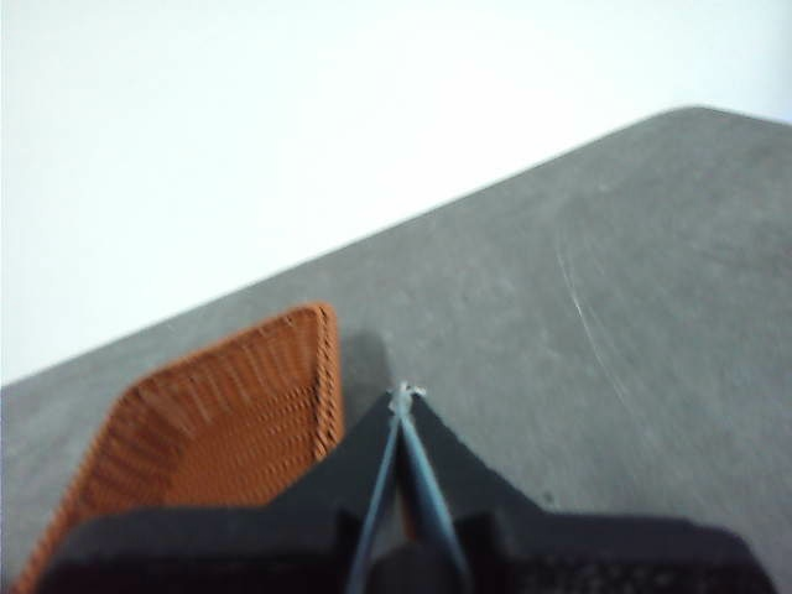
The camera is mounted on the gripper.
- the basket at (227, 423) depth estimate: 18.4 in
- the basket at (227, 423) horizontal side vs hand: left
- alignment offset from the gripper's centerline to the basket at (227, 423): left by 5.9 in, down by 7.8 in
